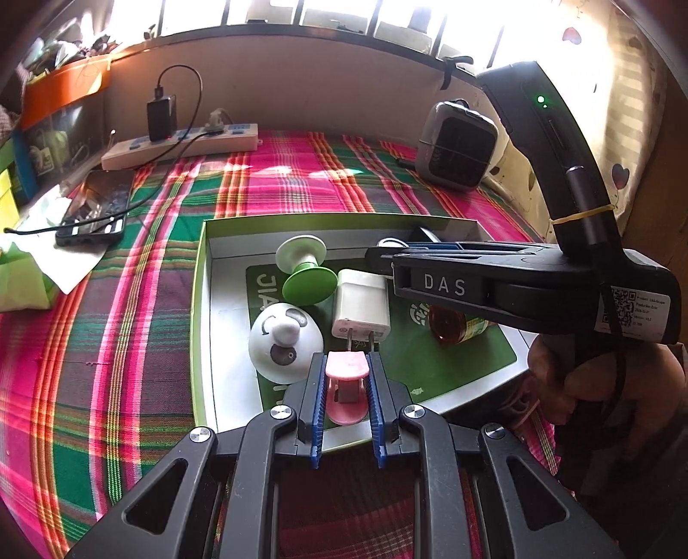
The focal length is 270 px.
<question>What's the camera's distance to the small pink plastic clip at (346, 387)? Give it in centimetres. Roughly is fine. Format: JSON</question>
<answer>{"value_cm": 10}</answer>
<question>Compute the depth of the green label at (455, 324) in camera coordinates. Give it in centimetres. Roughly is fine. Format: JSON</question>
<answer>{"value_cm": 15}</answer>
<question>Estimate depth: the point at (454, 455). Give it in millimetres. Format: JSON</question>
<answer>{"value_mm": 56}</answer>
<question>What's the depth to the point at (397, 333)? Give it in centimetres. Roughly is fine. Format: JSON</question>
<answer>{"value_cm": 17}</answer>
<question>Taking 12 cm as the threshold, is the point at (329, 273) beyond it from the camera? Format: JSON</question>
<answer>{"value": true}</answer>
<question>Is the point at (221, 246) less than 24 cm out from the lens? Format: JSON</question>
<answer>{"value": true}</answer>
